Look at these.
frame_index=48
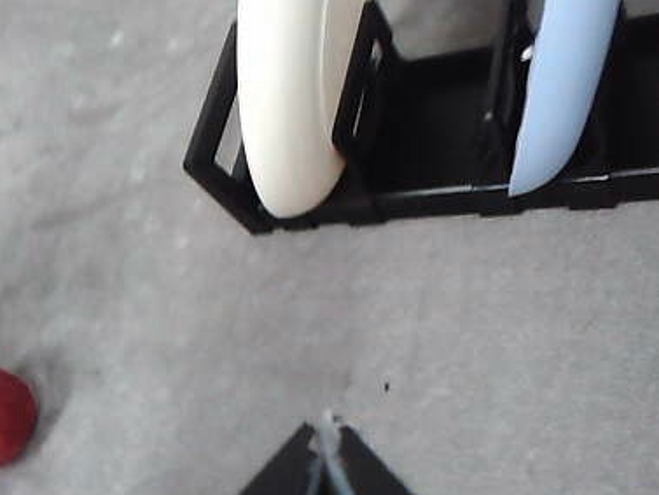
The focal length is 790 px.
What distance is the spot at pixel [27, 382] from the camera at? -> ~55 cm
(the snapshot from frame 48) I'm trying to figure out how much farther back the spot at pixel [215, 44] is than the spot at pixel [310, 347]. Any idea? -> ~20 cm
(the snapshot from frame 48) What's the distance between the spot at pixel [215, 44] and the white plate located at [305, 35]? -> ~31 cm
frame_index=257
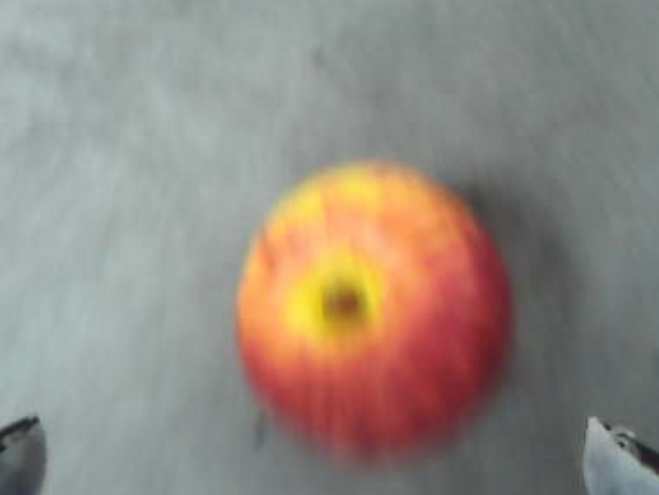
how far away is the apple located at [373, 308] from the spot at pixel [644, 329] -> ~9 cm
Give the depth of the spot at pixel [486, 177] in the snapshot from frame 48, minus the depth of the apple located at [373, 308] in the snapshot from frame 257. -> 25 cm
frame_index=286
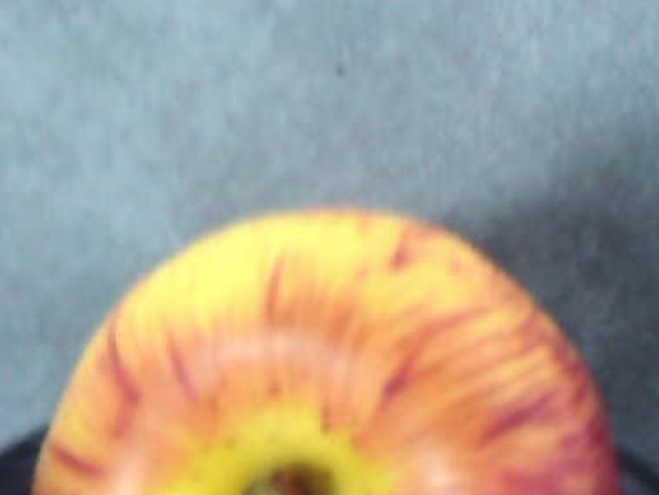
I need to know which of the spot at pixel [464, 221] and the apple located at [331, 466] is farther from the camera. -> the spot at pixel [464, 221]
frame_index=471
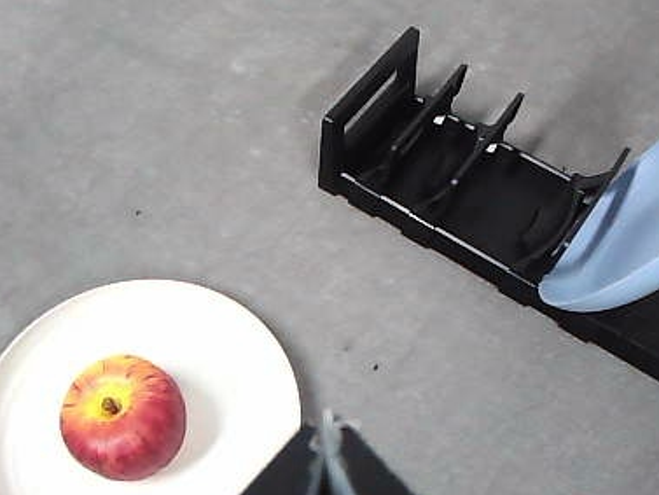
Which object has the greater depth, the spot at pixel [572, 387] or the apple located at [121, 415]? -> the spot at pixel [572, 387]
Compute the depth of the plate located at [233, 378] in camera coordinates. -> ~52 cm
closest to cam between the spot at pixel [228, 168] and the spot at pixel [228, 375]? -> the spot at pixel [228, 375]
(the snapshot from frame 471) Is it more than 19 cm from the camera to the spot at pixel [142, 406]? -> yep
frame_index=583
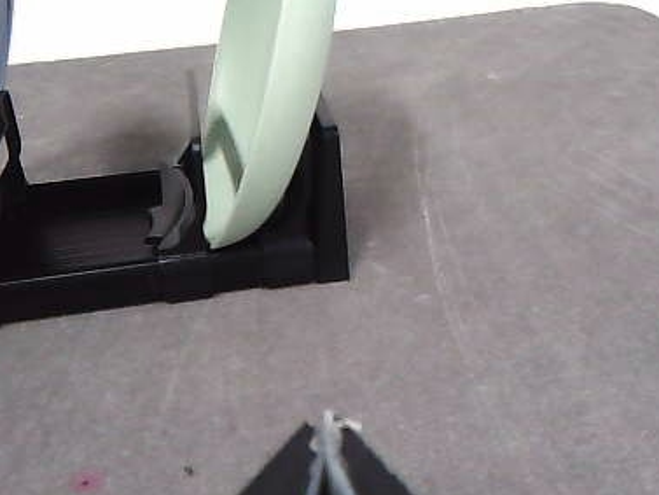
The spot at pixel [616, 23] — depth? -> ~74 cm
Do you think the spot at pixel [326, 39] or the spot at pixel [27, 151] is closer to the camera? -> the spot at pixel [326, 39]
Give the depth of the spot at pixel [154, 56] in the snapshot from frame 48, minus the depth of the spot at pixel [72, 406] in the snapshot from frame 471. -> 25 cm
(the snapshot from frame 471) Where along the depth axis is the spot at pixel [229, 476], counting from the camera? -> ~49 cm
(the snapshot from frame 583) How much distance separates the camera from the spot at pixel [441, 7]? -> ~75 cm
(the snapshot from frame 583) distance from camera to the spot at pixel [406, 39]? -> ~72 cm
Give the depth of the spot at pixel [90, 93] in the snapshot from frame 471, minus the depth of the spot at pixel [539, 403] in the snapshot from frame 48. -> 28 cm
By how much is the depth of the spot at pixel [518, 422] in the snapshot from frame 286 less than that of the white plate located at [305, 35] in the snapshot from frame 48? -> 29 cm
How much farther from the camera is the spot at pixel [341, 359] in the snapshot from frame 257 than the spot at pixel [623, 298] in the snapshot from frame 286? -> 4 cm
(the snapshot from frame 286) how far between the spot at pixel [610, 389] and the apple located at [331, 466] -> ~8 cm
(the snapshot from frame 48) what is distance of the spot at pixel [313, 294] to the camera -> ~48 cm
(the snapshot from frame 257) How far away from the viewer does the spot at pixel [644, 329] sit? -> ~22 cm
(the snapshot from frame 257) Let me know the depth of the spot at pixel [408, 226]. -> ~18 cm
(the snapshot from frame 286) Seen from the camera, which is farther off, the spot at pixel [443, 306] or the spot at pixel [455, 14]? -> the spot at pixel [455, 14]
